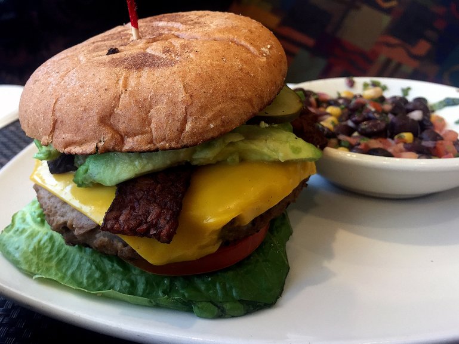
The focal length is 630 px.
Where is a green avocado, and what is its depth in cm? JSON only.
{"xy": [199, 154], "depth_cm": 24.6}
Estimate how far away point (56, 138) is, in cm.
24.6
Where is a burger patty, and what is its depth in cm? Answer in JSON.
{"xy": [122, 249], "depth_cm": 25.6}
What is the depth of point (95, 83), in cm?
24.1
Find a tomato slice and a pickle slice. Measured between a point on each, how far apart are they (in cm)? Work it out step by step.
Tomato slice: at (209, 259), depth: about 26.4 cm
Pickle slice: at (282, 108), depth: about 27.2 cm
Offset in the image plane: about 7.2 cm
Depth offset = 27.2 - 26.4 = 0.8 cm
Straight-line distance = sqrt(offset in the image plane^2 + depth offset^2) = sqrt(7.2^2 + 0.8^2) = 7.2 cm
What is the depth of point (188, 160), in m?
0.248
